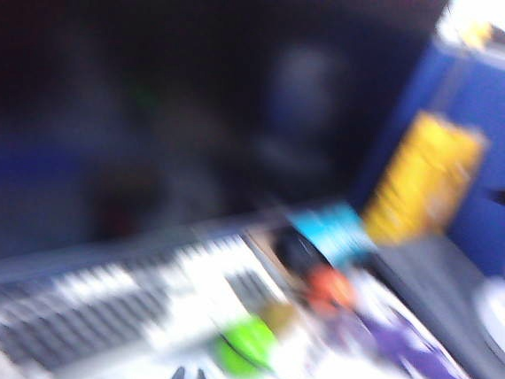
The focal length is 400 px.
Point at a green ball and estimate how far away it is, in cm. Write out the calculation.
Position in the image: (244, 351)
Edge pixels: (220, 364), (274, 335)
Apparent size = sqrt((274 - 220)^2 + (364 - 335)^2) = 61 px
True size: about 8.1 cm
Depth = focal length * true size / apparent size = 400 * 8.1 / 61 = 53.1 cm
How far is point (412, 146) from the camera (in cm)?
78.3
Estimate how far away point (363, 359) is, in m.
0.62
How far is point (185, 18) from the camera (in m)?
0.31
